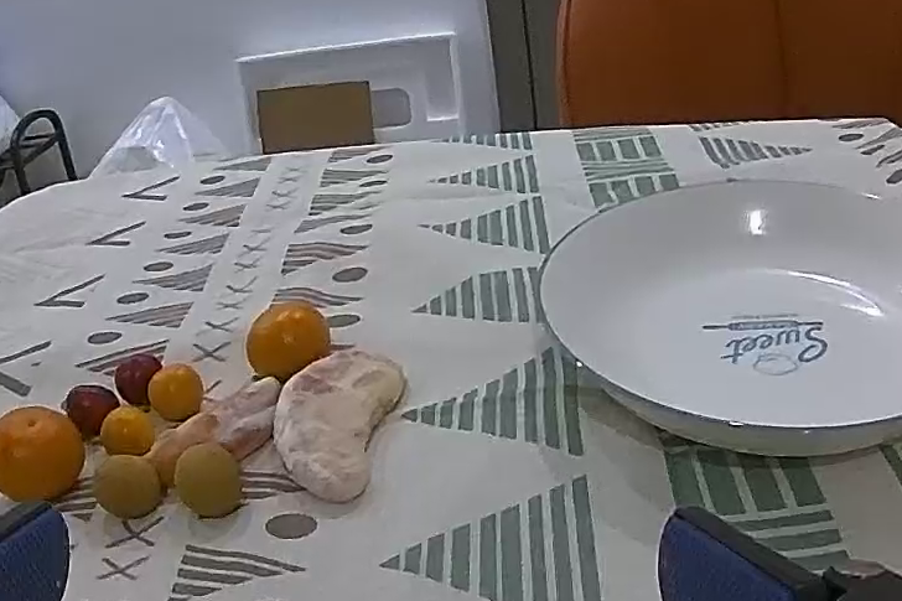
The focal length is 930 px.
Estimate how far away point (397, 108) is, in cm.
186.1
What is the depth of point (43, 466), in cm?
35.2
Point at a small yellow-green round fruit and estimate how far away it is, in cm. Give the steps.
Position in the image: (205, 475)
Edge pixels: (205, 442), (210, 518)
Apparent span = sqrt((210 - 205)**2 + (518 - 442)**2) = 76 px
True span ~ 2.8 cm
Distance from the camera = focal length * true span / apparent span = 930 * 2.8 / 76 = 34.3 cm
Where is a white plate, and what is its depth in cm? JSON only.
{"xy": [768, 317], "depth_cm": 38.3}
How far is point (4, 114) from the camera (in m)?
1.975
